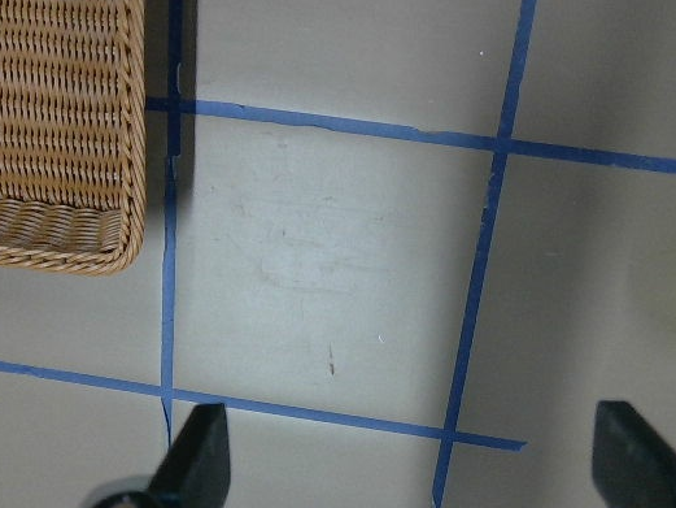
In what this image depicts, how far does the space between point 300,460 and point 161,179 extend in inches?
10.16

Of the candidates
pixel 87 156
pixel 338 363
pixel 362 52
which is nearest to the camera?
pixel 362 52

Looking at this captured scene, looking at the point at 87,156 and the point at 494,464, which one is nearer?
the point at 87,156

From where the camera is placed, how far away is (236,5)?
0.424 meters

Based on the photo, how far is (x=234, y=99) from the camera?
0.442 metres

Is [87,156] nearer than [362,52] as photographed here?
No

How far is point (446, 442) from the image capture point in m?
0.494

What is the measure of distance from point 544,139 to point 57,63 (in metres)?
0.346

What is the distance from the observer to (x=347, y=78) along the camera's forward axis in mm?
427

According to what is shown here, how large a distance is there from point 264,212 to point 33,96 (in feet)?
0.599

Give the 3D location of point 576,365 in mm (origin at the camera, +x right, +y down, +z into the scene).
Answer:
(186, 87, 462)

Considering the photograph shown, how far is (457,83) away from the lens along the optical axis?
1.373 feet

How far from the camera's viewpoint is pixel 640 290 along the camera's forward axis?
17.35 inches

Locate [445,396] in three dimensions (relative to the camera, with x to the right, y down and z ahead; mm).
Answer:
(87, 115, 484)

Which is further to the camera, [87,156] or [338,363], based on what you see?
[338,363]

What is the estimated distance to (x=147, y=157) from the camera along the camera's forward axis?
1.514 ft

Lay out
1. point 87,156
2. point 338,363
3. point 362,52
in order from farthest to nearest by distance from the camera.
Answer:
1. point 338,363
2. point 87,156
3. point 362,52

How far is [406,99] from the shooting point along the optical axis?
0.426 meters

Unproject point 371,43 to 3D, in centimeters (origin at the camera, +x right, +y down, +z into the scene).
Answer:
(2.3, -14.4, 41.9)

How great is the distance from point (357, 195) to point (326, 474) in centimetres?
24.4

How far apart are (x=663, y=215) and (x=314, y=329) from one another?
27.2 centimetres

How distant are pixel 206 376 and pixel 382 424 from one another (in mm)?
150

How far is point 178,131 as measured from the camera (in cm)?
45.3
